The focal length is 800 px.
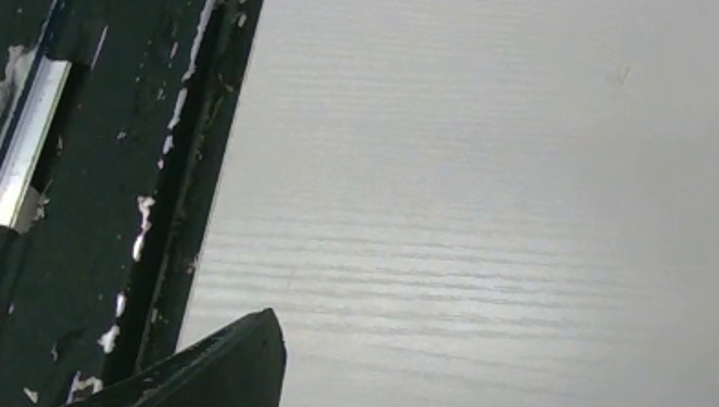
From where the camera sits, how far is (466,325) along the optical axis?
0.862 ft

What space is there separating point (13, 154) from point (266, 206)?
0.316 ft

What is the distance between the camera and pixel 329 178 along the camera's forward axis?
0.969 feet

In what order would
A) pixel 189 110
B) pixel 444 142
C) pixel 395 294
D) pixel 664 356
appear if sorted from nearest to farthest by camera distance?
pixel 664 356 < pixel 395 294 < pixel 444 142 < pixel 189 110

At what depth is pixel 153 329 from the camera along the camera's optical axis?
0.284 meters

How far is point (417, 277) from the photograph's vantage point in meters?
0.273

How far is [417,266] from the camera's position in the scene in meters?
0.275

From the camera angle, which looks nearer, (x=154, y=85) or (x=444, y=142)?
(x=444, y=142)

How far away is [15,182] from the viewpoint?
314 millimetres

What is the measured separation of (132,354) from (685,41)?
9.05 inches

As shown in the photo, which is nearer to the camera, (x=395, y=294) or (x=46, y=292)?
(x=395, y=294)

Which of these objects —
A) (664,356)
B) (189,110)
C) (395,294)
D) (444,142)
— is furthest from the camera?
(189,110)

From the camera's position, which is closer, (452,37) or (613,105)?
(613,105)

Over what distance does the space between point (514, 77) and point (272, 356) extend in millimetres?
184

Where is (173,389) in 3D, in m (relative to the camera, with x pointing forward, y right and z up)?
(0.108, -0.023, -0.024)

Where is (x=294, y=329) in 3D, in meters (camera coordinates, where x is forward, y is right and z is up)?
(0.274, -0.020, -0.042)

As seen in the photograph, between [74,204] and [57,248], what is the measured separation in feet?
0.056

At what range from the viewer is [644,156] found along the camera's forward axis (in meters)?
0.275

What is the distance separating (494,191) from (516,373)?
6.6 centimetres

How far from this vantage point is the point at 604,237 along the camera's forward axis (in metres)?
0.266

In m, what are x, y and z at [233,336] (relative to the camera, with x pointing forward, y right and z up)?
(0.132, -0.019, -0.021)

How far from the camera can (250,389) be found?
13.5 cm

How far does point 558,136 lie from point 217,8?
0.482 ft
